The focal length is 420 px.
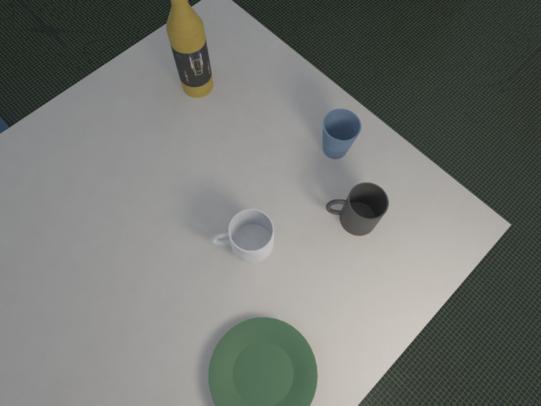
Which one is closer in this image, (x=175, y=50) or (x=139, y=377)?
(x=139, y=377)

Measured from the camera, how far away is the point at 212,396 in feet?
2.44

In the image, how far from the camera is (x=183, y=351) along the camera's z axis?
31.14 inches

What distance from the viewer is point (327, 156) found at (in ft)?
3.13

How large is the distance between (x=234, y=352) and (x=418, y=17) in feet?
6.75

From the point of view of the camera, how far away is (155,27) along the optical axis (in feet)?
7.02

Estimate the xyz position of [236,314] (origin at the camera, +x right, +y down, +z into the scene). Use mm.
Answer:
(-66, 217, 818)

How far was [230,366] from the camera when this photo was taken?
2.549 ft

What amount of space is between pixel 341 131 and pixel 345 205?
198mm

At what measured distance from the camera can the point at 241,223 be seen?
2.834 ft

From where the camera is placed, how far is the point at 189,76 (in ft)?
3.08

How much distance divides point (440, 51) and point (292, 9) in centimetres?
78.4

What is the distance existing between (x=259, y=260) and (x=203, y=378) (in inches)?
9.48

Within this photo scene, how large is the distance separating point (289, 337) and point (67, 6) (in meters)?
2.18

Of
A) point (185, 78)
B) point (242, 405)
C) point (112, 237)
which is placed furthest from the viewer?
point (185, 78)

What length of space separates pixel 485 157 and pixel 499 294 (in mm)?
614

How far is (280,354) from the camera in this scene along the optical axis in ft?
2.58

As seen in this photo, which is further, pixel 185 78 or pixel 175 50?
pixel 185 78

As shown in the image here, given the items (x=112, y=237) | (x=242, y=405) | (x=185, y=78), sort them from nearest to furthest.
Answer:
(x=242, y=405) < (x=112, y=237) < (x=185, y=78)

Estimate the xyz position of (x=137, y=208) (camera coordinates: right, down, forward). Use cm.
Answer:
(-28.4, 1.2, 89.9)

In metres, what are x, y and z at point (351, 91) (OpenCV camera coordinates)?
(0.389, -0.531, 2.009)

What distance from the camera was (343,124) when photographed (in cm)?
92.4
